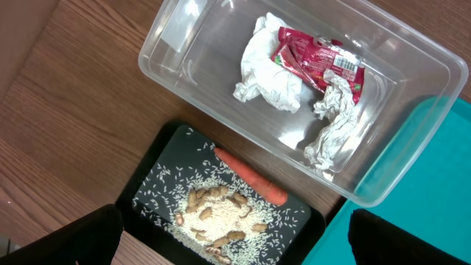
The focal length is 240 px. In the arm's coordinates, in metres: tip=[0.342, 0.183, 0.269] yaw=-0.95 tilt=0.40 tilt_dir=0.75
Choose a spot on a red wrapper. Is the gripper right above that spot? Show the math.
Red wrapper: pixel (306, 55)
Where the gripper would land: (245, 145)
Error right in the image ≈ 0.078 m
Error up in the image ≈ 0.123 m
Image right, in the arm's axes = (cos(yaw), sin(yaw)) = (cos(-0.95), sin(-0.95)) = (0.582, -0.813)
Image up, in the arm's axes = (-sin(yaw), cos(yaw)) = (0.813, 0.582)
Move = error right × image right + error up × image up = 0.078 × (0.582, -0.813) + 0.123 × (0.813, 0.582) = (0.145, 0.008) m
Target = tip + move = (0.342, 0.183) + (0.145, 0.008) = (0.487, 0.191) m
Length of the move = √(0.145² + 0.008²) = 0.145 m
Lined up (within 0.02 m)? 0.145 ≥ 0.02, so no
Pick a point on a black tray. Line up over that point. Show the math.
Black tray: pixel (180, 149)
Where the gripper would land: (245, 145)
Error right in the image ≈ -0.100 m
Error up in the image ≈ -0.008 m
Image right, in the arm's axes = (cos(yaw), sin(yaw)) = (cos(-0.95), sin(-0.95)) = (0.582, -0.813)
Image up, in the arm's axes = (-sin(yaw), cos(yaw)) = (0.813, 0.582)
Move = error right × image right + error up × image up = -0.100 × (0.582, -0.813) + (-0.008) × (0.813, 0.582) = (-0.065, 0.077) m
Target = tip + move = (0.342, 0.183) + (-0.065, 0.077) = (0.277, 0.260) m
Length of the move = √((-0.065)² + 0.077²) = 0.101 m
Lined up before moving (within 0.02 m)? 0.101 ≥ 0.02, so no
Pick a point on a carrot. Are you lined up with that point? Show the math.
Carrot: pixel (275, 195)
Where the gripper would land: (245, 145)
Error right in the image ≈ 0.045 m
Error up in the image ≈ -0.068 m
Image right, in the arm's axes = (cos(yaw), sin(yaw)) = (cos(-0.95), sin(-0.95)) = (0.582, -0.813)
Image up, in the arm's axes = (-sin(yaw), cos(yaw)) = (0.813, 0.582)
Move = error right × image right + error up × image up = 0.045 × (0.582, -0.813) + (-0.068) × (0.813, 0.582) = (-0.029, -0.076) m
Target = tip + move = (0.342, 0.183) + (-0.029, -0.076) = (0.313, 0.107) m
Length of the move = √((-0.029)² + (-0.076)²) = 0.081 m
Lined up (within 0.02 m)? 0.081 ≥ 0.02, so no
